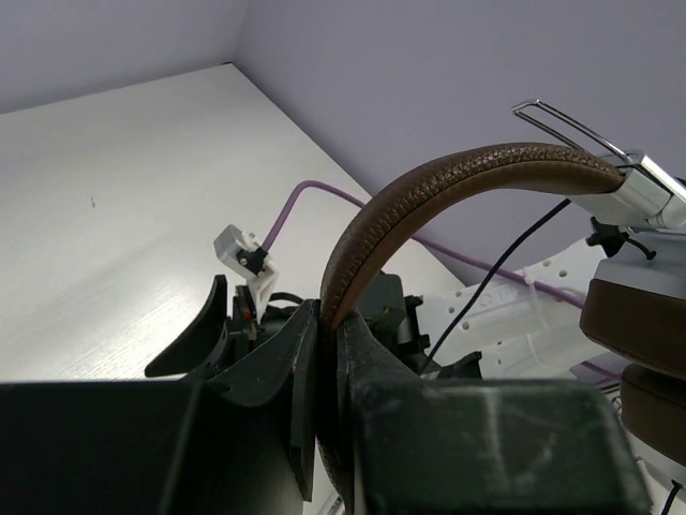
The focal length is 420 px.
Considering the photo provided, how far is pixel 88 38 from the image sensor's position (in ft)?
2.048

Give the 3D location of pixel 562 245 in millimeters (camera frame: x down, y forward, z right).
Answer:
(-32, 732, 379)

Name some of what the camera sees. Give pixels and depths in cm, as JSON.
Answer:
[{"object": "brown headband", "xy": [429, 193], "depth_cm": 11.8}]

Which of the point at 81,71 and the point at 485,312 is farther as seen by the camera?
the point at 81,71

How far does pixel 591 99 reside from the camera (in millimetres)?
608

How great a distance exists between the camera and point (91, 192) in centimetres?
59.3

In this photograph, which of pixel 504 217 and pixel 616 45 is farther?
pixel 504 217

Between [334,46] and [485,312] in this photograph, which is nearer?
[485,312]

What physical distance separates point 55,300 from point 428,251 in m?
0.648

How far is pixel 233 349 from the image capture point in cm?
33.5

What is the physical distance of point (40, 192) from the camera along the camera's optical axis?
558 millimetres

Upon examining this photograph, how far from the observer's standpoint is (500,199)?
29.88 inches

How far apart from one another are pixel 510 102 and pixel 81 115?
26.90 inches

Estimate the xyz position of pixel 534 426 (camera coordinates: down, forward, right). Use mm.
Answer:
(12, 32, 14)

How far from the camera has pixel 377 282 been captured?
1.206 ft

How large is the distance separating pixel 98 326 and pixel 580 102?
2.395ft

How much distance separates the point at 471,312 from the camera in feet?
1.263

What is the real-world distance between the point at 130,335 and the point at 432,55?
0.627 metres
